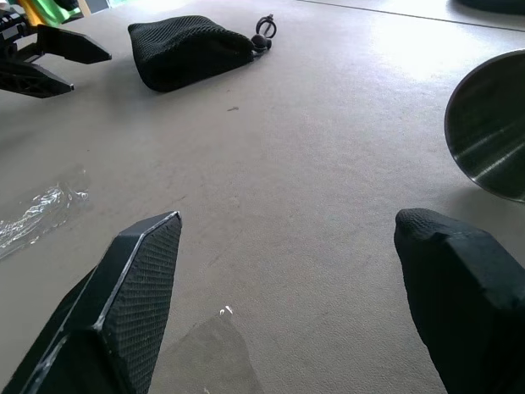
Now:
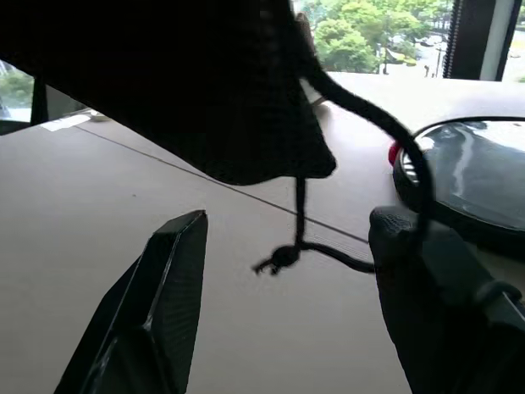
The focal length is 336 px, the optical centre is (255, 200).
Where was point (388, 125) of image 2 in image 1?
moved
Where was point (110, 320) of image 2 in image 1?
on the gripper
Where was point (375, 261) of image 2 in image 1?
on the gripper
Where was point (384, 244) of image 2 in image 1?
on the gripper
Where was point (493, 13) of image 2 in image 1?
out of view
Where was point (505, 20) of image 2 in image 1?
out of view
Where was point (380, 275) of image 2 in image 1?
on the gripper
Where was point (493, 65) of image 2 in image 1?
out of view
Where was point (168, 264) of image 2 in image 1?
on the gripper
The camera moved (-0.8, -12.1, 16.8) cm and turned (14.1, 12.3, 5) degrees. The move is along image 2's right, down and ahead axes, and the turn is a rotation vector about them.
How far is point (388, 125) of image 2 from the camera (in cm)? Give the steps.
Same point in image 1: it moved, so can't triangulate
Estimated depth ≈ 6.5 cm
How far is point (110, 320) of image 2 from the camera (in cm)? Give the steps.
Same point in image 1: it moves with the camera, so can't triangulate
Estimated depth ≈ 5.9 cm
